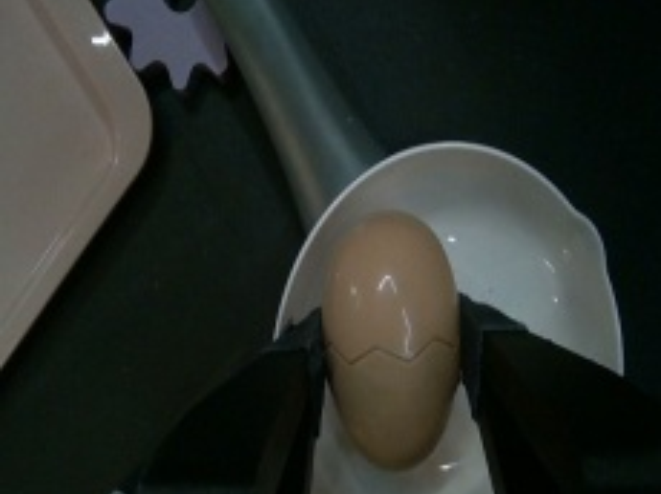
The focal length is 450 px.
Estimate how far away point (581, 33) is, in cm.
16.7
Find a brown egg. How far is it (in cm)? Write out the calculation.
Pixel: (389, 308)
Endpoints: (326, 340), (458, 340)
Apparent size = 458 − 326 = 132 px
Real size ≈ 3.6 cm
Distance from the camera = focal length × real size / apparent size = 450 × 3.6 / 132 = 12.3 cm
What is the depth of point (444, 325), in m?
0.119
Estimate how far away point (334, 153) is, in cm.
15.0
